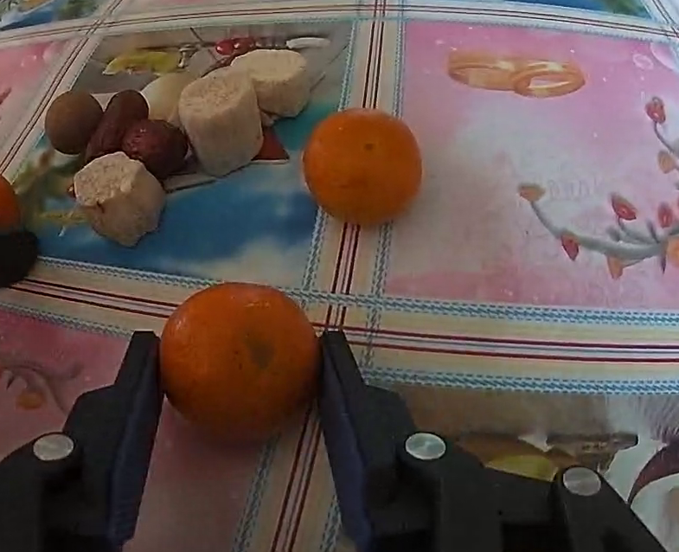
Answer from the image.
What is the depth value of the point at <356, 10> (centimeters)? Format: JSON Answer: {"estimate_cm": 20.4}
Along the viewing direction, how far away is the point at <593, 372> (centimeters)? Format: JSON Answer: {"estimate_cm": 12.1}
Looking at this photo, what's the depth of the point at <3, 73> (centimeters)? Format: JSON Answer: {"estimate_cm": 21.2}
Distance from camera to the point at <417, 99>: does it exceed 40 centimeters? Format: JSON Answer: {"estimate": false}
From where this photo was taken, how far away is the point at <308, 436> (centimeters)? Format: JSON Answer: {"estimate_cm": 11.9}
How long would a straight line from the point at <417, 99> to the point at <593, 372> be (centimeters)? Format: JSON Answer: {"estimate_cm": 10.5}
